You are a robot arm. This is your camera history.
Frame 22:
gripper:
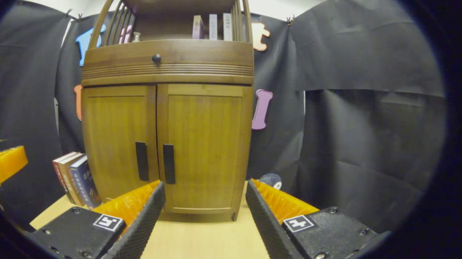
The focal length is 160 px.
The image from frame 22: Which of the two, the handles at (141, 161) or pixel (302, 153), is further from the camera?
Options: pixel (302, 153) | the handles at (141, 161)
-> pixel (302, 153)
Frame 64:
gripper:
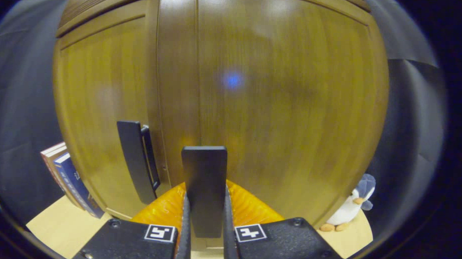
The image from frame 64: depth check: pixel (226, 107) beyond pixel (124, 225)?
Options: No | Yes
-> Yes
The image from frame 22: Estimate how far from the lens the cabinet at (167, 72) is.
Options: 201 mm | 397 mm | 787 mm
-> 397 mm
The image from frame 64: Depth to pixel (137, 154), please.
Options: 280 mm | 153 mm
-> 153 mm
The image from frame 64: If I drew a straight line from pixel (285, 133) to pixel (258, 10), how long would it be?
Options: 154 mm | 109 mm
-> 154 mm
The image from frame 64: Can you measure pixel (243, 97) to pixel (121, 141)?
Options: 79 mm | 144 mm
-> 144 mm
